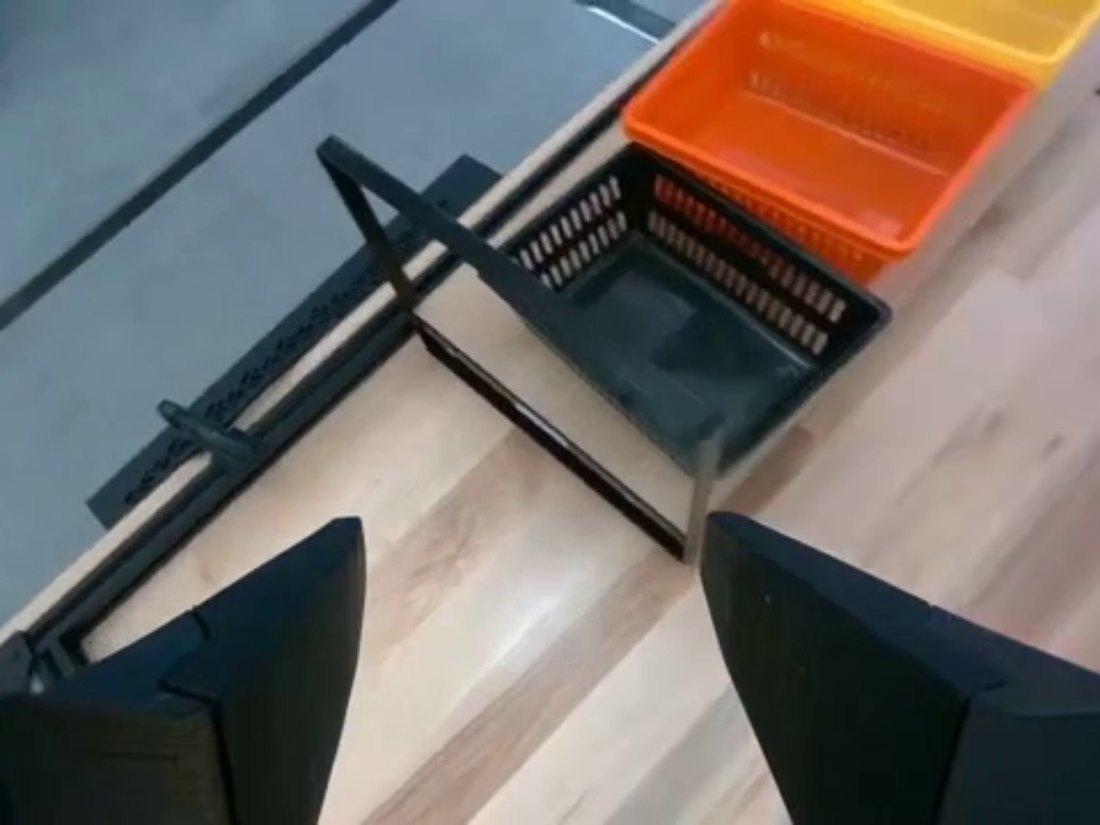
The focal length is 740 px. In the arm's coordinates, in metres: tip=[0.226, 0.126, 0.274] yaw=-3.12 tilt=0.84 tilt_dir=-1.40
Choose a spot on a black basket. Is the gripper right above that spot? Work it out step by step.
Black basket: pixel (697, 317)
Where the gripper would land: (589, 725)
Gap right in the picture ≈ 0.076 m
Gap up in the picture ≈ 0.200 m
Picture right, in the arm's axes = (cos(yaw), sin(yaw)) = (cos(-3.12), sin(-3.12)) = (-1.000, -0.022)
Picture up, in the arm's axes = (-sin(yaw), cos(yaw)) = (0.022, -1.000)
Move = gap right × picture right + gap up × picture up = 0.076 × (-1.000, -0.022) + 0.200 × (0.022, -1.000) = (-0.072, -0.202) m
Goal = tip + move = (0.226, 0.126) + (-0.072, -0.202) = (0.154, -0.076) m
Length of the move = √((-0.072)² + (-0.202)²) = 0.214 m
Lined up (within 0.02 m)? 0.214 ≥ 0.02, so no
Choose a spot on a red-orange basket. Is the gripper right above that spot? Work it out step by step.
Red-orange basket: pixel (839, 124)
Where the gripper would land: (589, 725)
Gap right in the picture ≈ 0.171 m
Gap up in the picture ≈ 0.311 m
Picture right, in the arm's axes = (cos(yaw), sin(yaw)) = (cos(-3.12), sin(-3.12)) = (-1.000, -0.022)
Picture up, in the arm's axes = (-sin(yaw), cos(yaw)) = (0.022, -1.000)
Move = gap right × picture right + gap up × picture up = 0.171 × (-1.000, -0.022) + 0.311 × (0.022, -1.000) = (-0.164, -0.315) m
Goal = tip + move = (0.226, 0.126) + (-0.164, -0.315) = (0.062, -0.189) m
Length of the move = √((-0.164)² + (-0.315)²) = 0.355 m
Lined up (within 0.02 m)? 0.355 ≥ 0.02, so no
